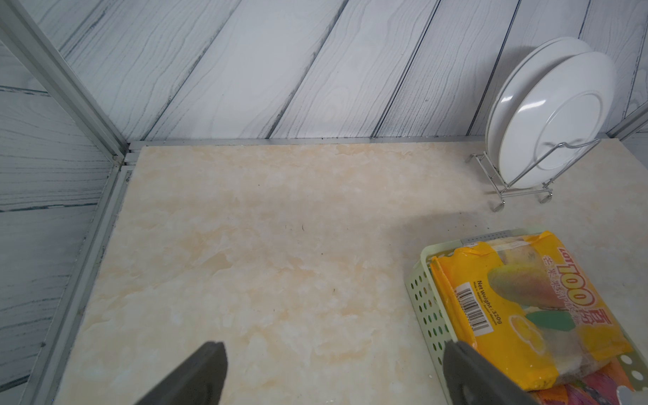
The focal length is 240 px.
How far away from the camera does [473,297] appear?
0.24 m

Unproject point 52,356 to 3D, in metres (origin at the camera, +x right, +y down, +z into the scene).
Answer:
(-0.340, 0.179, 0.293)

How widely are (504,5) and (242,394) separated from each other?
0.62 m

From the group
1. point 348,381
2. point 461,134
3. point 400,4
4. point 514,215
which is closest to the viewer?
point 348,381

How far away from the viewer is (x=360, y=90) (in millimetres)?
448

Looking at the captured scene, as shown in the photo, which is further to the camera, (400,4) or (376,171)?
(376,171)

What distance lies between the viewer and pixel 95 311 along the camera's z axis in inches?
11.74

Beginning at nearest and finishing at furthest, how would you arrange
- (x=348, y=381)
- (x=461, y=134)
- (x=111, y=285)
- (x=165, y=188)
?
(x=348, y=381)
(x=111, y=285)
(x=165, y=188)
(x=461, y=134)

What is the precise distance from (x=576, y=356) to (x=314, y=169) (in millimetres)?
402

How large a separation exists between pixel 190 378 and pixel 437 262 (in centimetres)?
26.9

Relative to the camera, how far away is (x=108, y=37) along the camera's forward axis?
345 millimetres

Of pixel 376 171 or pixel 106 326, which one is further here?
pixel 376 171

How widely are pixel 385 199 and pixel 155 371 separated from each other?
0.40m

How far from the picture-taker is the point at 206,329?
297 millimetres

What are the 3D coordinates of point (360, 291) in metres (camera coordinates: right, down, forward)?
(0.054, 0.122, 0.341)

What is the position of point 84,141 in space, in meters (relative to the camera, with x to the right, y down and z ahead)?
(-0.406, -0.096, 0.414)

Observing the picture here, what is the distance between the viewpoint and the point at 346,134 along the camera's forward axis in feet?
1.72

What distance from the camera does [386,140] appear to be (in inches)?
20.77

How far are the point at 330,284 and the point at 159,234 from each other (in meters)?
0.27

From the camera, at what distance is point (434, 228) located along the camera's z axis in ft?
1.34

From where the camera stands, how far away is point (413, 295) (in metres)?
0.33

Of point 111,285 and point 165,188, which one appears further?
point 165,188

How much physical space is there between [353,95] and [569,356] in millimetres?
442
